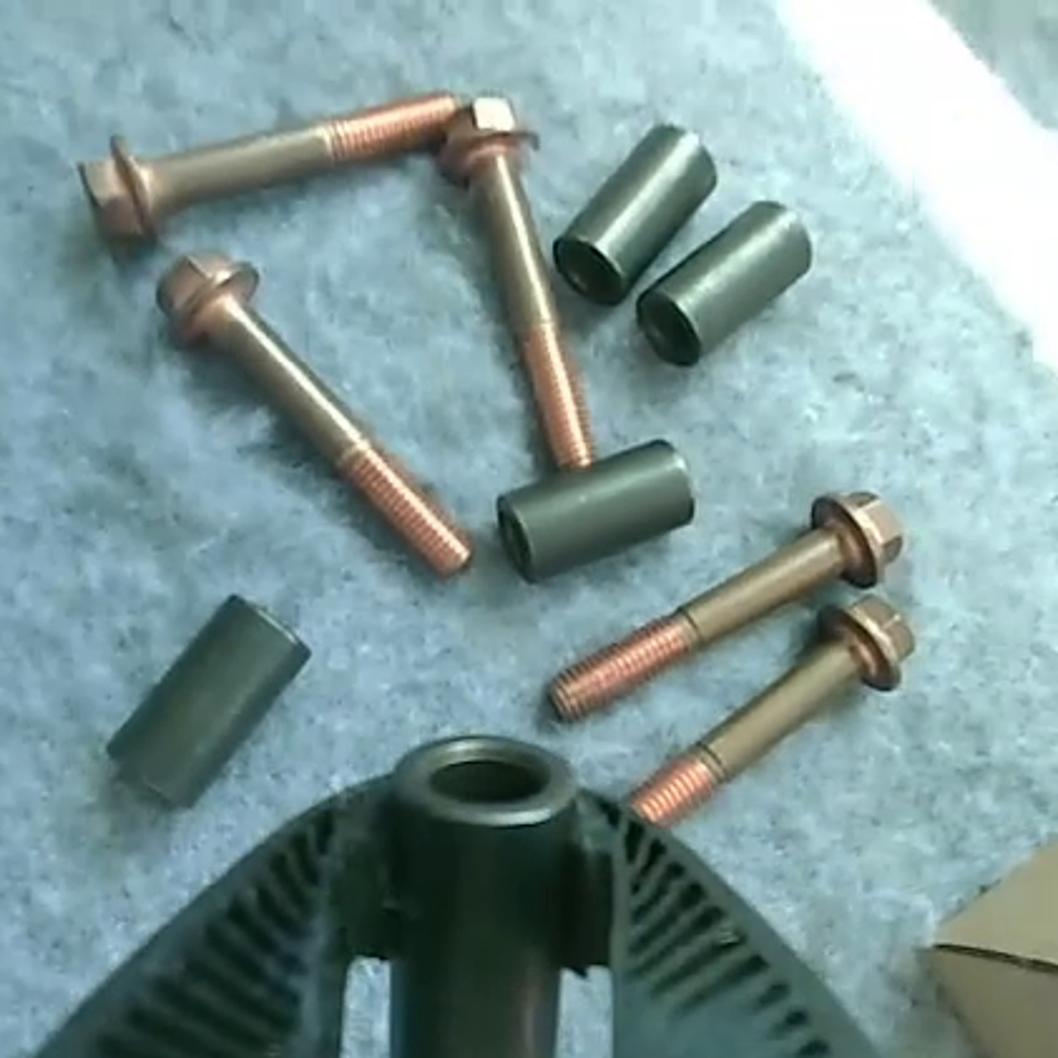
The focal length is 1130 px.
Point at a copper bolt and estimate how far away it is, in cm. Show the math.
Pixel: (204, 290)
Endpoints: (174, 262), (469, 557)
Size in the image = √((469 − 174)² + (557 − 262)²) = 417 px
True size ≈ 7.5 cm
Depth = focal length × true size / size in the image = 1130 × 7.5 / 417 = 20.3 cm
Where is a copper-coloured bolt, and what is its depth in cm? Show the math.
Pixel: (865, 642)
Endpoints: (654, 774), (905, 621)
Size in the image = √((905 − 654)² + (774 − 621)²) = 294 px
True size ≈ 5.6 cm
Depth = focal length × true size / size in the image = 1130 × 5.6 / 294 = 21.5 cm
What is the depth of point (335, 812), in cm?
12.0
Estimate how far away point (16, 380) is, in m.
0.209
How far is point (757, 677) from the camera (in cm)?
22.2
